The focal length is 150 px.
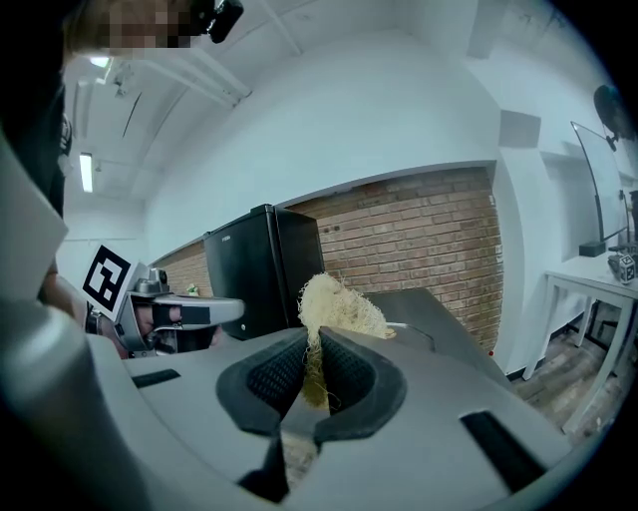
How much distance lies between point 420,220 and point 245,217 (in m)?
0.909

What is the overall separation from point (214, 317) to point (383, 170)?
2.975ft

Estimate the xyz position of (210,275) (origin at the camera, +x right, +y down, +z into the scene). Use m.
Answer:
(-0.476, 0.110, 0.587)

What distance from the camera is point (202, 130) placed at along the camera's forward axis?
4.482 feet

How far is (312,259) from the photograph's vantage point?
2.179ft

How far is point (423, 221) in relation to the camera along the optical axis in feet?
2.538

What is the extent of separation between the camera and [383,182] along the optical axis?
845 millimetres

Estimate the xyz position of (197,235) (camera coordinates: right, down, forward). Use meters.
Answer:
(-1.279, -0.177, 1.360)

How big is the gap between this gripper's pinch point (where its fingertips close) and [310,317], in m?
0.004

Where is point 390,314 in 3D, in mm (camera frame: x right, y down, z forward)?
(311, 269, 573)

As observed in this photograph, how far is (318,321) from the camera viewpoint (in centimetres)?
10.5

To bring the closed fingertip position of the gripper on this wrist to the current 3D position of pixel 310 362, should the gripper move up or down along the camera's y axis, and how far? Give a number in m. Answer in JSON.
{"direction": "down", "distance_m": 0.034}

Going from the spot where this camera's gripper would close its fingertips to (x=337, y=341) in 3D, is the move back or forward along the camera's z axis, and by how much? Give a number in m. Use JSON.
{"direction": "back", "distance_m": 0.021}

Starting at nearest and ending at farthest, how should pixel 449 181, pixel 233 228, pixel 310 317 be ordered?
pixel 310 317 → pixel 233 228 → pixel 449 181

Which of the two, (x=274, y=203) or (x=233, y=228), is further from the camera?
(x=274, y=203)

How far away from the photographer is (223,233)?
0.513m

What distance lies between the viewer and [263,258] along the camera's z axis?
1.483 ft

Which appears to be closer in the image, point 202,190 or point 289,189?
point 289,189

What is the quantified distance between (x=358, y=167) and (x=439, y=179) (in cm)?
51.8

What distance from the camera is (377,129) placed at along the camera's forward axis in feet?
2.311

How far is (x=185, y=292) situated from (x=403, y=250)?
2721 millimetres

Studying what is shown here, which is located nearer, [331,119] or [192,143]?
[331,119]

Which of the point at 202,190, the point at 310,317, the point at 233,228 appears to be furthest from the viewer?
the point at 202,190

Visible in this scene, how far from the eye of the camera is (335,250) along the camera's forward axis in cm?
97.5

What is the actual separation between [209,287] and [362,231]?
170.7cm

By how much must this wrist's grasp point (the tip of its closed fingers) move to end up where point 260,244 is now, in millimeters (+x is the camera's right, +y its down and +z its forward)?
(-169, -77, 345)

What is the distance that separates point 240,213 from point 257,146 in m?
0.564
